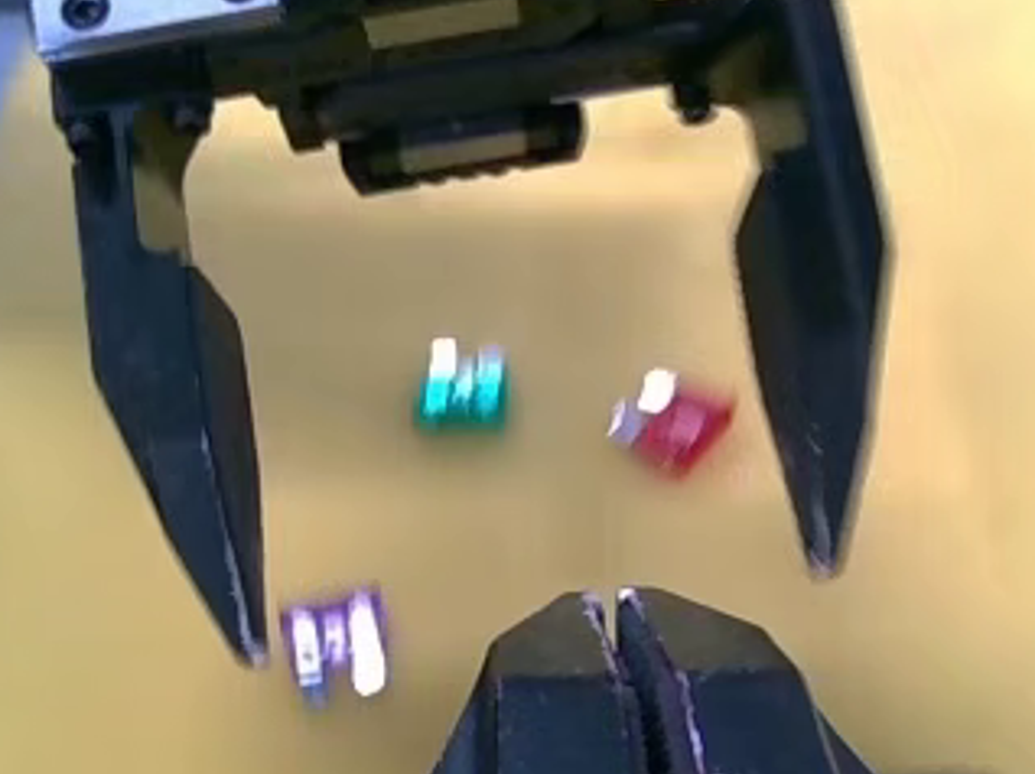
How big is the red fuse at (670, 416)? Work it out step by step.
True span ≈ 1.7 cm
Opposite edges: (638, 394), (710, 444)
Span in the image = √((710 − 638)² + (444 − 394)²) = 88 px
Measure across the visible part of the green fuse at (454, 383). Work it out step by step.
True span ≈ 1.6 cm
Opposite edges: (424, 383), (506, 383)
Span in the image = 506 − 424 = 82 px
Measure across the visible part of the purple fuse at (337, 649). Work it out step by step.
True span ≈ 1.7 cm
Opposite edges: (290, 660), (382, 639)
Span in the image = √((382 − 290)² + (660 − 639)²) = 94 px
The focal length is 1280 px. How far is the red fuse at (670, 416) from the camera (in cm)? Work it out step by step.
Distance from the camera = focal length × true span / span in the image = 1280 × 1.7 / 88 = 24.7 cm
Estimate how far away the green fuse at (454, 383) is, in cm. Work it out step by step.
Distance from the camera = focal length × true span / span in the image = 1280 × 1.6 / 82 = 25.0 cm
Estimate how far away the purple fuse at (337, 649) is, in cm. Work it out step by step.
Distance from the camera = focal length × true span / span in the image = 1280 × 1.7 / 94 = 23.1 cm
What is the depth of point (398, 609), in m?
0.234
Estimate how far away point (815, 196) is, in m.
0.162
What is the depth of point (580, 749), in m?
0.071
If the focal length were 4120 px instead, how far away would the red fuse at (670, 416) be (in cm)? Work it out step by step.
Distance from the camera = focal length × true span / span in the image = 4120 × 1.7 / 88 = 79.6 cm
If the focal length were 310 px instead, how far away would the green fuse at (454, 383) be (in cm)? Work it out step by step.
Distance from the camera = focal length × true span / span in the image = 310 × 1.6 / 82 = 6.0 cm
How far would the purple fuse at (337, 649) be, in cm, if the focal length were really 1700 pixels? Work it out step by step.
Distance from the camera = focal length × true span / span in the image = 1700 × 1.7 / 94 = 30.7 cm
